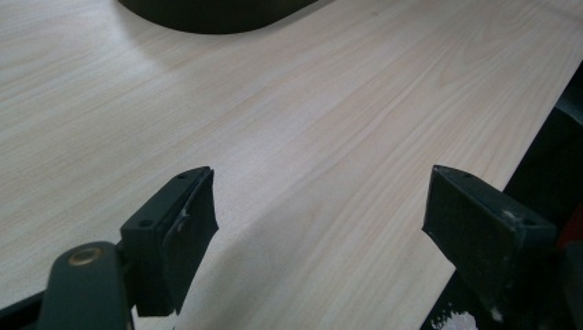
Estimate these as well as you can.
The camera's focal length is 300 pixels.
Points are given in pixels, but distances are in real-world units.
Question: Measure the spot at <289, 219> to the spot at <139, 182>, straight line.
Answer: 7.5 cm.

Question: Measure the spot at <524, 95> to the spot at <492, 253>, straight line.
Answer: 21.6 cm.

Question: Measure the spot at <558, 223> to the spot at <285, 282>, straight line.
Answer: 24.5 cm.

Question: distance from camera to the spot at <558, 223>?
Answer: 24.1 cm.

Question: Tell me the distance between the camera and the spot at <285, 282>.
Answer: 13.5 cm.

